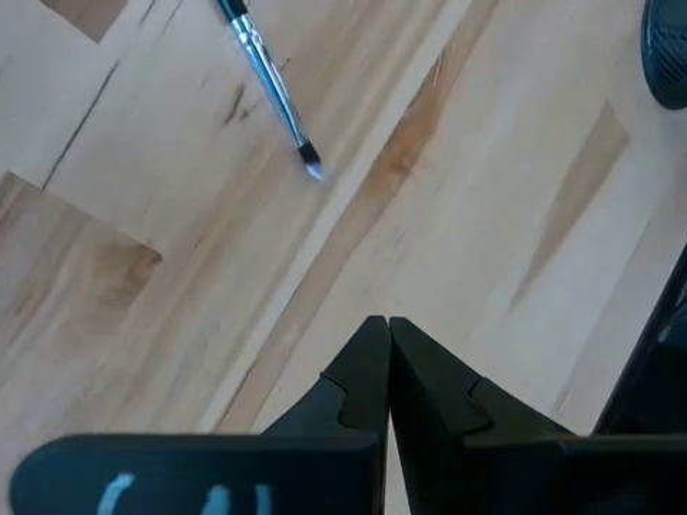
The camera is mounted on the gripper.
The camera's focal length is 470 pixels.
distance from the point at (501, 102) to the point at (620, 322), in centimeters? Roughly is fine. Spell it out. seventeen centimetres
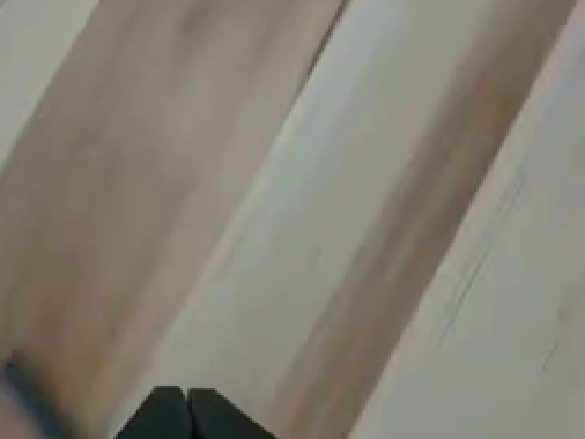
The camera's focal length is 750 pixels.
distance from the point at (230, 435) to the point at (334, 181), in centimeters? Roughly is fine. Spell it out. eight centimetres
